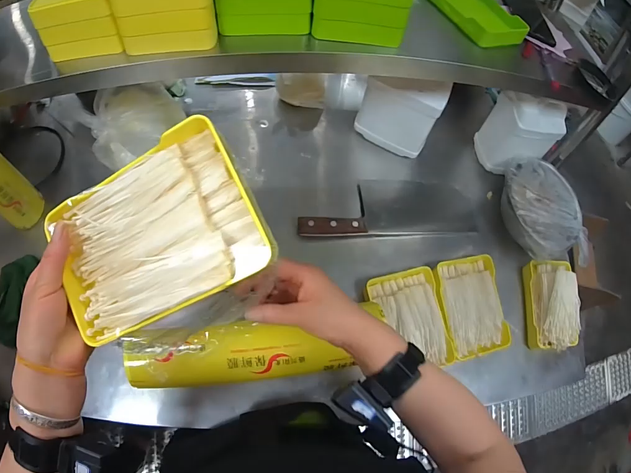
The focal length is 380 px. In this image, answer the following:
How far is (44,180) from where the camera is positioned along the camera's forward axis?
0.669 m

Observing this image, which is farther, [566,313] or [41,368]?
[566,313]

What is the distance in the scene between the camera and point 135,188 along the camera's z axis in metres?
0.255

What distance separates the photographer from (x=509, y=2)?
0.610m

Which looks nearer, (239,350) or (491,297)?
(239,350)

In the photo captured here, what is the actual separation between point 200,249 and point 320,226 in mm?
433

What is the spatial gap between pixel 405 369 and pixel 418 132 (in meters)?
0.445

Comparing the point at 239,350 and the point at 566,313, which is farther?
the point at 566,313

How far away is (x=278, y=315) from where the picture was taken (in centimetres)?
37.4

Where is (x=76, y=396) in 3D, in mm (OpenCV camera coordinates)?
(-184, 130, 241)

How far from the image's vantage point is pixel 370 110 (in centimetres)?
66.6

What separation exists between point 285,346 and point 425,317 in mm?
238

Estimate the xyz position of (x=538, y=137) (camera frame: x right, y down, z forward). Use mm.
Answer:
(433, -183, 621)

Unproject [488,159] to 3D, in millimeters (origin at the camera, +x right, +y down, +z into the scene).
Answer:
(358, -153, 712)

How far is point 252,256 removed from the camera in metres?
0.257

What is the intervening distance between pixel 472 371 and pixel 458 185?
1.175ft

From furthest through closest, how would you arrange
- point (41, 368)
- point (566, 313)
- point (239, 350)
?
1. point (566, 313)
2. point (239, 350)
3. point (41, 368)

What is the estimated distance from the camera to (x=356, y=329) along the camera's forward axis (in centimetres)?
37.5

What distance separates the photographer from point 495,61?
1.665ft

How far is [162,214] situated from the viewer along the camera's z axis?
255 millimetres

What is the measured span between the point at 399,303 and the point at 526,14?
0.634 m

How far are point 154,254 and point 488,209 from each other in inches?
26.23

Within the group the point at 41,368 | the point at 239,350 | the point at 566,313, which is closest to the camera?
the point at 41,368
